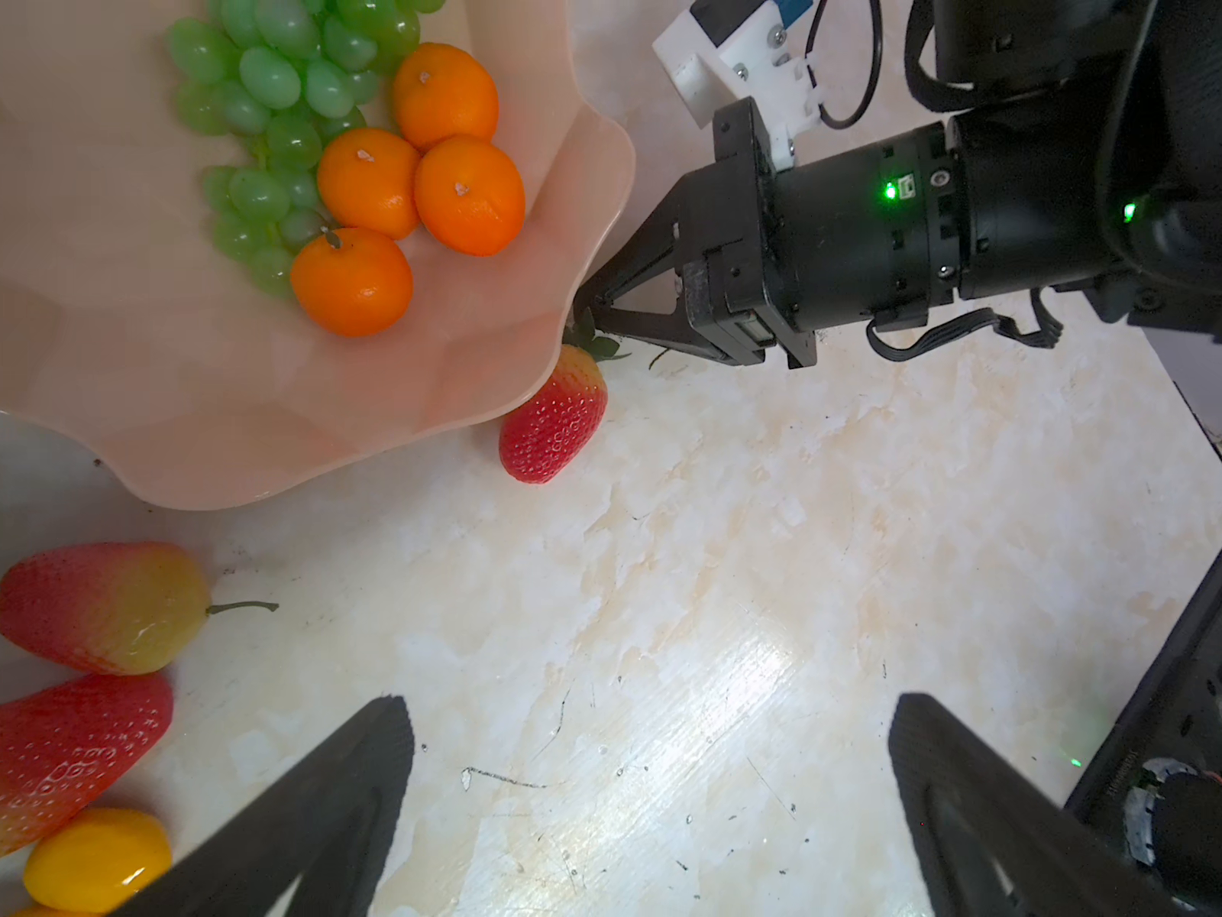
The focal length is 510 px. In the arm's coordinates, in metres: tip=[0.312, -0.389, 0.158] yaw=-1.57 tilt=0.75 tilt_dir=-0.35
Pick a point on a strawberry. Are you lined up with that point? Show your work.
Strawberry: pixel (556, 418)
Going straight down, the gripper lands at: (548, 635)
Offset right in the image ≈ -0.003 m
Offset up in the image ≈ 0.084 m
Image right, in the arm's axes = (cos(yaw), sin(yaw)) = (cos(-1.57), sin(-1.57)) = (0.001, -1.000)
Image up, in the arm's axes = (-sin(yaw), cos(yaw)) = (1.000, 0.001)
Move = offset right · image right + offset up · image up = -0.003 · (0.001, -1.000) + 0.084 · (1.000, 0.001) = (0.084, 0.003) m
New position = tip + move = (0.312, -0.389) + (0.084, 0.003) = (0.396, -0.386) m
Distance to move = √(0.084² + 0.003²) = 0.084 m
Lined up (within 0.02 m)? 0.084 ≥ 0.02, so no
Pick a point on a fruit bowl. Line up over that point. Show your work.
Fruit bowl: pixel (224, 445)
Going straight down, the gripper lands at: (548, 635)
Offset right in the image ≈ -0.109 m
Offset up in the image ≈ 0.062 m
Image right, in the arm's axes = (cos(yaw), sin(yaw)) = (cos(-1.57), sin(-1.57)) = (0.001, -1.000)
Image up, in the arm's axes = (-sin(yaw), cos(yaw)) = (1.000, 0.001)
Move = offset right · image right + offset up · image up = -0.109 · (0.001, -1.000) + 0.062 · (1.000, 0.001) = (0.062, 0.109) m
New position = tip + move = (0.312, -0.389) + (0.062, 0.109) = (0.374, -0.280) m
Distance to move = √(0.062² + 0.109²) = 0.125 m
Already lined up (within 0.02 m)? 0.125 ≥ 0.02, so no
